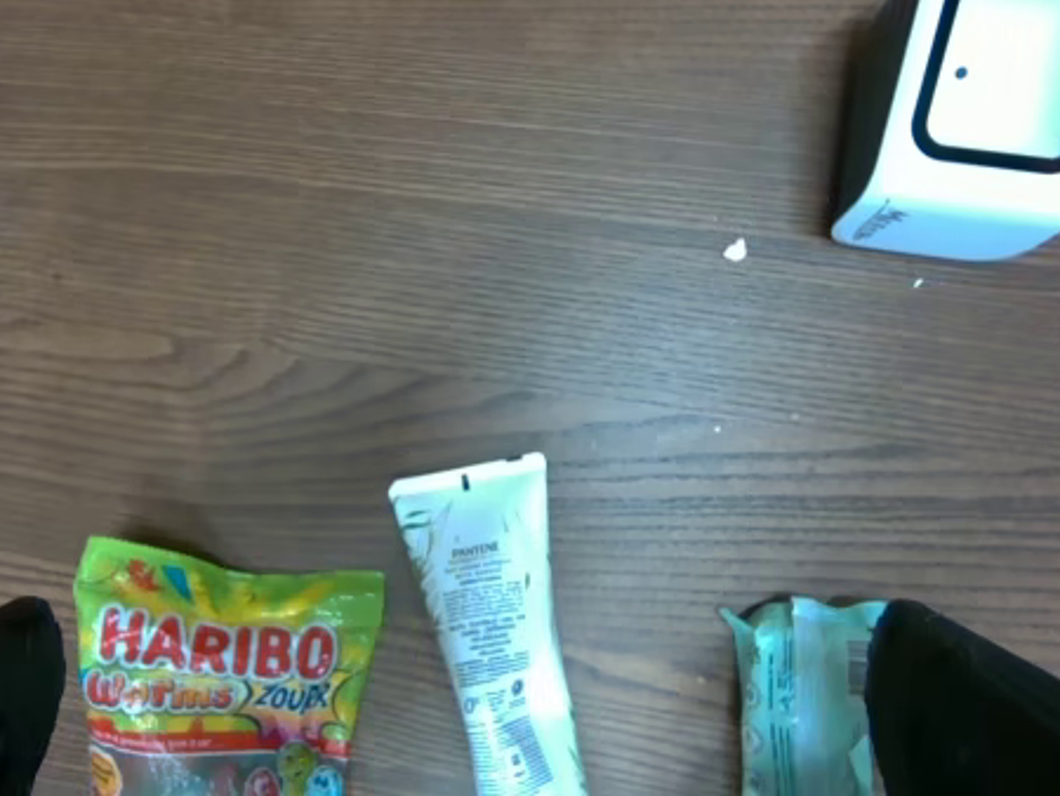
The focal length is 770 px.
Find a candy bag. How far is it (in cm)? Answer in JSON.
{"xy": [222, 653], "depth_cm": 34.8}
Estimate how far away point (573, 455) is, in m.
0.380
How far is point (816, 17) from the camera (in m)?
0.390
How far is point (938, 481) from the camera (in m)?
0.368
